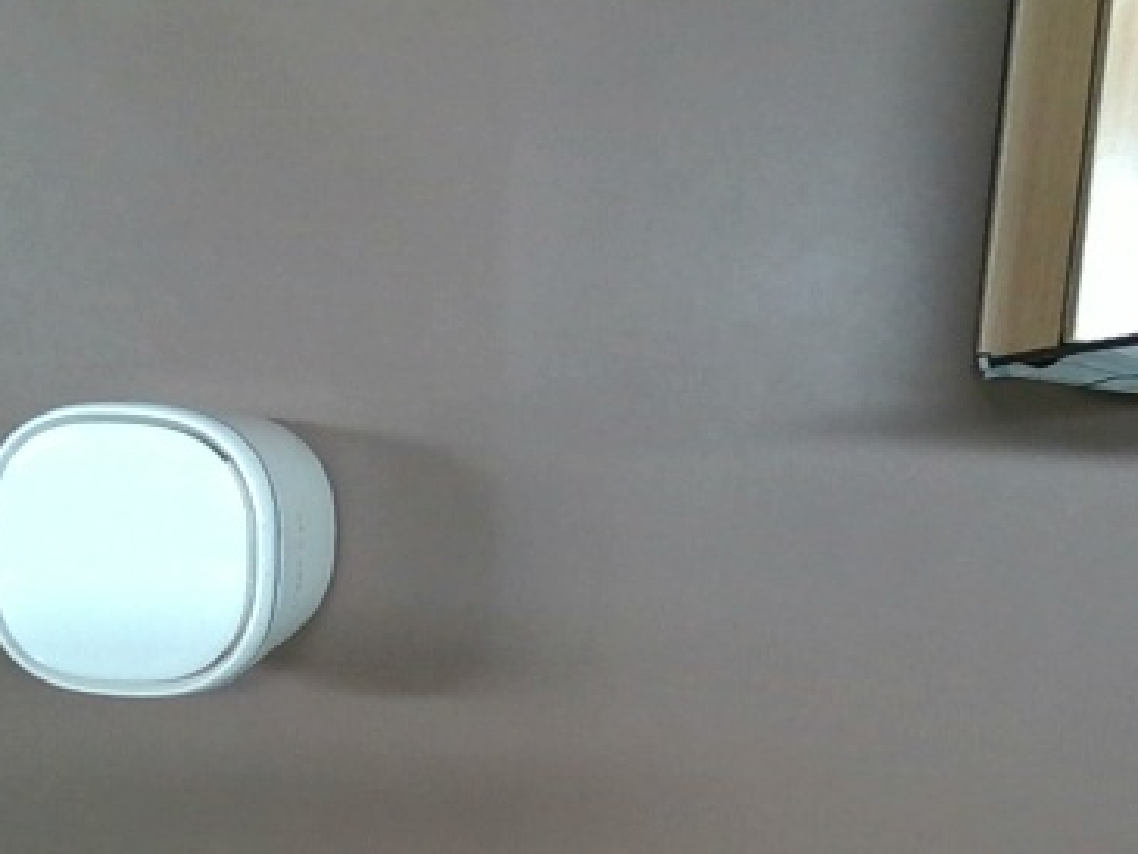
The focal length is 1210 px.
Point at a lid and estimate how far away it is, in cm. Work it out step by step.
Location: (116, 522)
Edge pixels: (120, 416), (120, 690)
Span in the image = 690 - 416 = 274 px
Physical span ~ 12.1 cm
Depth = focal length * physical span / span in the image = 1210 * 12.1 / 274 = 53.4 cm
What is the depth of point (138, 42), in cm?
62.9
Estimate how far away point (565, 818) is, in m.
0.673
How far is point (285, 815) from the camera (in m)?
0.675
